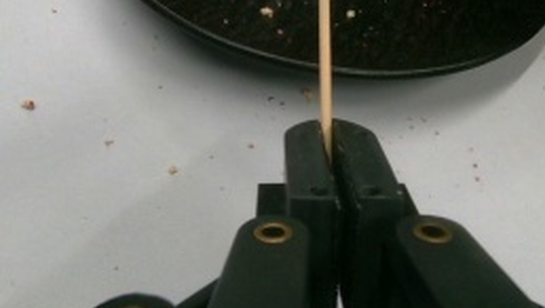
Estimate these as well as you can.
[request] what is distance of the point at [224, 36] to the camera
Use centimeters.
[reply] It's about 15.0 cm away.
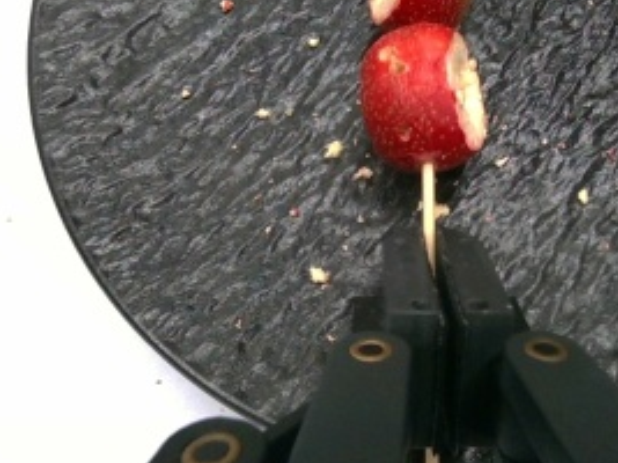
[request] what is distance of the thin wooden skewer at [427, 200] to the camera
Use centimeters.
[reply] It's about 9.4 cm away.
